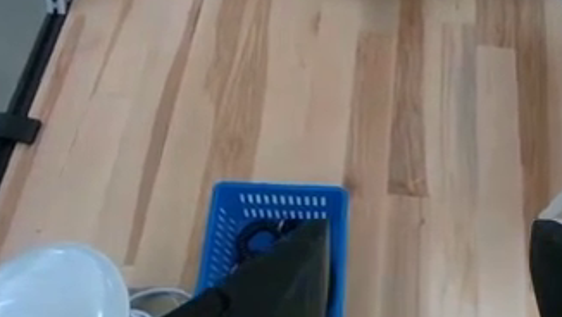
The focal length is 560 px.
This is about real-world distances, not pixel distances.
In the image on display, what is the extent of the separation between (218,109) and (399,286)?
0.254 meters

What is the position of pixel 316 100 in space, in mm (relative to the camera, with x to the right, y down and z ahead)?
(38, -60, 583)

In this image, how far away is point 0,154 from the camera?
588 millimetres

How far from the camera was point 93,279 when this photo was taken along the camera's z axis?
1.157 ft

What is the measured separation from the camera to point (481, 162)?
534 mm

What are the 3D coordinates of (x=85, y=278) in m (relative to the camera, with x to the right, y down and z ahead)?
(-0.112, 0.070, 0.353)

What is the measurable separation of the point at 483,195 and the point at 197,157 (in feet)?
0.921

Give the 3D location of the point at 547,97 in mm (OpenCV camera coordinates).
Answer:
(283, -65, 558)

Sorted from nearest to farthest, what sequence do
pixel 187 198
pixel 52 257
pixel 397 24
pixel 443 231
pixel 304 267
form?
pixel 304 267
pixel 52 257
pixel 443 231
pixel 187 198
pixel 397 24

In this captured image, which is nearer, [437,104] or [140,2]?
[437,104]

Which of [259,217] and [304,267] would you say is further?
[259,217]

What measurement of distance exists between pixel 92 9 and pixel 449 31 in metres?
0.397

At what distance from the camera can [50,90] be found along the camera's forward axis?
2.024ft

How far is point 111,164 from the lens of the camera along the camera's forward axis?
0.574m

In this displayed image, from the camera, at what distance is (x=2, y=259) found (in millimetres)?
543

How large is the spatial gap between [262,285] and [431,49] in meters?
0.565

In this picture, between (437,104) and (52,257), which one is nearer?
(52,257)

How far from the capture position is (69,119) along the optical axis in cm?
60.0

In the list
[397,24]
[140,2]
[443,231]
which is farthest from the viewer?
[140,2]

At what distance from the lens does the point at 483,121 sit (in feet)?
1.817

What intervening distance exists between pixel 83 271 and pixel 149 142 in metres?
0.240

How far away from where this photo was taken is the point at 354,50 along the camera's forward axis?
60.6 cm

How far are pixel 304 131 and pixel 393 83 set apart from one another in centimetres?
11.0
